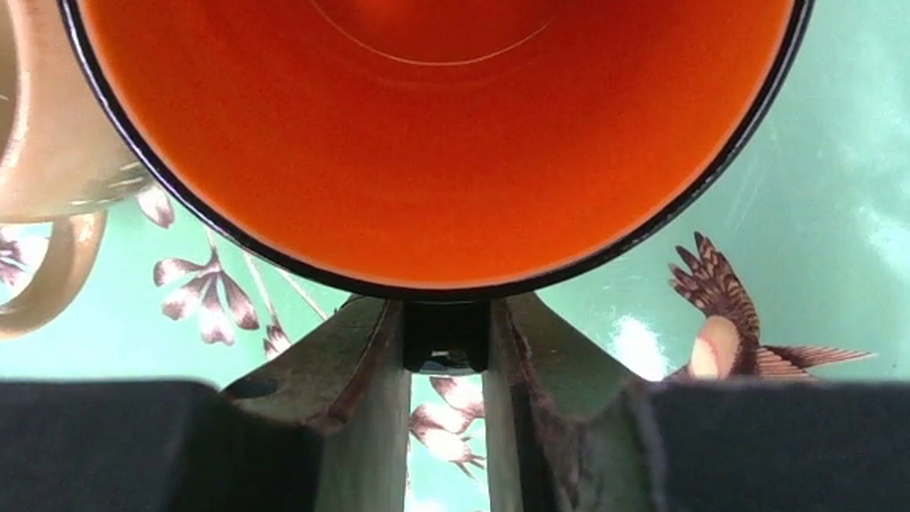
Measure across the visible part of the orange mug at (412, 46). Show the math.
Real size ≈ 9.0 cm
Edge pixels: (75, 46), (795, 46)
Apparent size = 795 − 75 = 720 px
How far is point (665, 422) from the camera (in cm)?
3.2
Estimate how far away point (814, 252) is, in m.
0.189
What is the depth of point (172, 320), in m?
0.256
